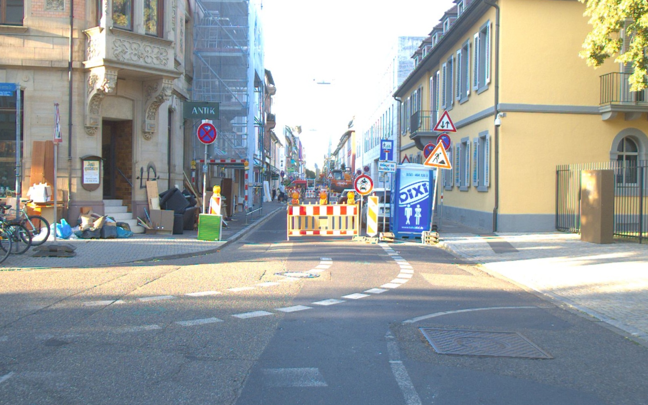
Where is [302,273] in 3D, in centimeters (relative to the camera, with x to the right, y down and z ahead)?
(-39, 122, 1195)

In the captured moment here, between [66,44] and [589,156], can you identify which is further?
[589,156]

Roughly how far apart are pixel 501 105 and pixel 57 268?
1527cm

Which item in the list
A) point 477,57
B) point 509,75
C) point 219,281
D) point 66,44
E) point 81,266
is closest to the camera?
point 219,281

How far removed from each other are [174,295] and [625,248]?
12.5m

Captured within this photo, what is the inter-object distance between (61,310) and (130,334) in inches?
66.3

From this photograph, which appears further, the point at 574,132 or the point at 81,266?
the point at 574,132

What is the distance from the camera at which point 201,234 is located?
1826 cm

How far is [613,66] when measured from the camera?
75.1ft

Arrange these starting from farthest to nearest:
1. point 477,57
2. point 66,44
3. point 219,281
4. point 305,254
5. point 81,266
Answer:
point 477,57, point 66,44, point 305,254, point 81,266, point 219,281

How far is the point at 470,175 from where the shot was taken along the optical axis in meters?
26.4

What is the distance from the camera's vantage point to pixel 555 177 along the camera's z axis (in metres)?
22.6

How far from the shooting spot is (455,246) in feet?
59.6

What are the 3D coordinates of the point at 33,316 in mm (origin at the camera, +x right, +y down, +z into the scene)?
(-3344, 1256, 7584)

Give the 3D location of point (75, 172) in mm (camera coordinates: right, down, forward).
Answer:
(-6939, -786, 18301)

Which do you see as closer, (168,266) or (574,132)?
(168,266)

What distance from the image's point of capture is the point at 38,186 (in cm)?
1795

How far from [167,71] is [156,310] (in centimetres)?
1266

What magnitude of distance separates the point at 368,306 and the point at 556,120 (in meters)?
16.1

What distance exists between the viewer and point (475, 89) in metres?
25.5

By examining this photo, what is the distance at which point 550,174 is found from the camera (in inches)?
881

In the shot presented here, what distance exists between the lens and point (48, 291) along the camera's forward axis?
9.52m

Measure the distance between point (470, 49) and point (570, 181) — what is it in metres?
6.85
